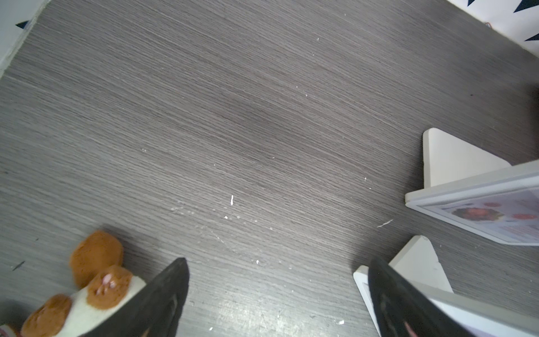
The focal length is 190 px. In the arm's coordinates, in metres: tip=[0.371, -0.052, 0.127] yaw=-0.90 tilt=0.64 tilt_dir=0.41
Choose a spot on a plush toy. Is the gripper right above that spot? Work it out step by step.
Plush toy: at (68, 316)
Where the gripper would land: (255, 228)
Error right in the picture ≈ -0.140 m
Error up in the picture ≈ -0.047 m
Picture right, in the arm's axes = (cos(yaw), sin(yaw)) = (cos(-0.90), sin(-0.90)) = (0.622, -0.783)
Picture up, in the arm's axes = (-sin(yaw), cos(yaw)) = (0.783, 0.622)
Move = error right * picture right + error up * picture up = -0.140 * (0.622, -0.783) + (-0.047) * (0.783, 0.622) = (-0.124, 0.080) m
New position = tip + move = (0.371, -0.052) + (-0.124, 0.080) = (0.247, 0.028) m
Length of the move = sqrt((-0.124)^2 + 0.080^2) = 0.148 m
Lined up (within 0.02 m)? 0.148 >= 0.02, so no
